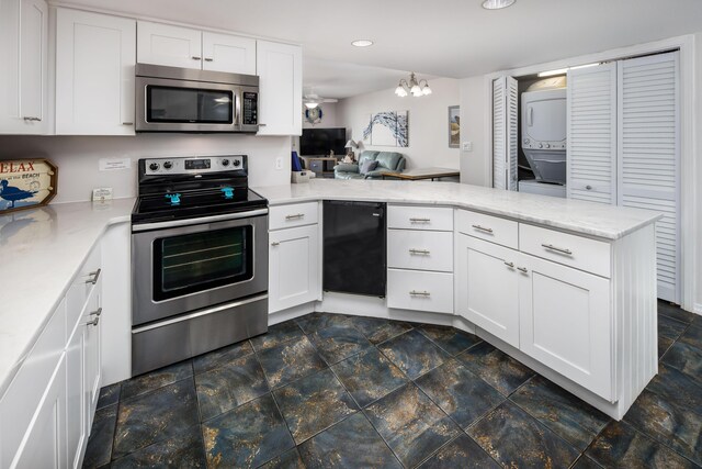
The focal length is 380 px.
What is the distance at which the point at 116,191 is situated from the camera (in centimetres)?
253

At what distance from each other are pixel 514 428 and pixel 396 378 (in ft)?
2.02

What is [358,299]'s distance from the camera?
2801 millimetres

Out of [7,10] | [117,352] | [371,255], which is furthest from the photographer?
[371,255]

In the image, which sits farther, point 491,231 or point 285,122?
point 285,122

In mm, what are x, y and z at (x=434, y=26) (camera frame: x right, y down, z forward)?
(566, -1399, 2531)

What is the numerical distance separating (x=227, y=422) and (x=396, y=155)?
6.17 metres

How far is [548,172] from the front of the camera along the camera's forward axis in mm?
3746

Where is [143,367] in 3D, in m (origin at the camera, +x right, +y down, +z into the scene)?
(-1.14, 0.73, 2.06)

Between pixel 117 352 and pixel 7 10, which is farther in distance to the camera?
pixel 117 352

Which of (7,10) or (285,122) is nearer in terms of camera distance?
(7,10)

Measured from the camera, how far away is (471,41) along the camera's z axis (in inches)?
113

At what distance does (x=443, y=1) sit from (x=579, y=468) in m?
2.35

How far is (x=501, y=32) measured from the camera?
8.74 ft

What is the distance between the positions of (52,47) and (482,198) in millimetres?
2678

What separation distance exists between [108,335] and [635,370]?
2.64m

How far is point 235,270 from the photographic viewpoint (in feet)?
7.69

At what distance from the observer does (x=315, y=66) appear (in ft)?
18.1

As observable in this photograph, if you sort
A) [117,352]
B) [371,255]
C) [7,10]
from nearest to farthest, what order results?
[7,10]
[117,352]
[371,255]

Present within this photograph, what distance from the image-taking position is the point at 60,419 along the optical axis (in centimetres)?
107

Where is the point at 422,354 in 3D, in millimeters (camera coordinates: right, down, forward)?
(436, 726, 2277)

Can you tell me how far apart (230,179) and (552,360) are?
92.7 inches

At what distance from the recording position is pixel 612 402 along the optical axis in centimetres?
169
